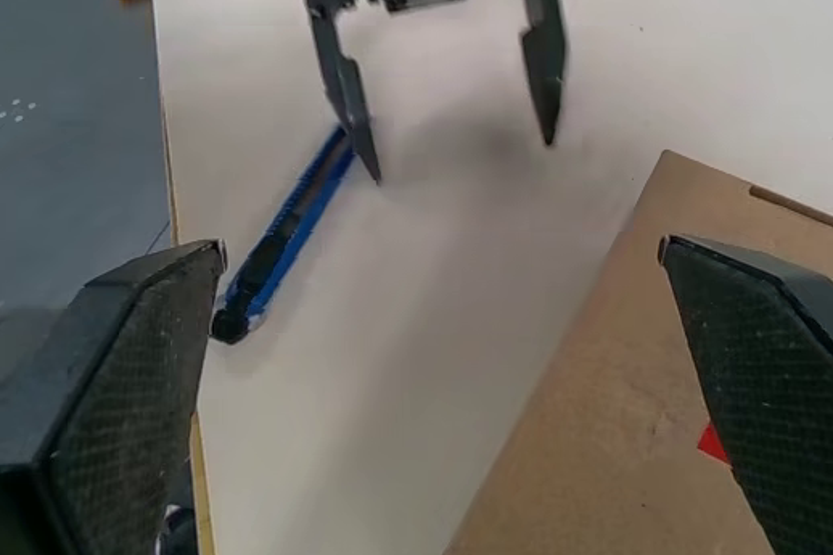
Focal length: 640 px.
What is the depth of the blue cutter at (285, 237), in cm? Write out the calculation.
Actual size ≈ 1.4 cm
Edge pixels: (268, 228), (302, 247)
Size in the image = √((302 − 268)² + (247 − 228)²) = 39 px
Depth = focal length × actual size / size in the image = 640 × 1.4 / 39 = 23.0 cm
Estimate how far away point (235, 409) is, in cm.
20.7
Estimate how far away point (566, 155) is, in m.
0.269
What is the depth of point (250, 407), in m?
0.208
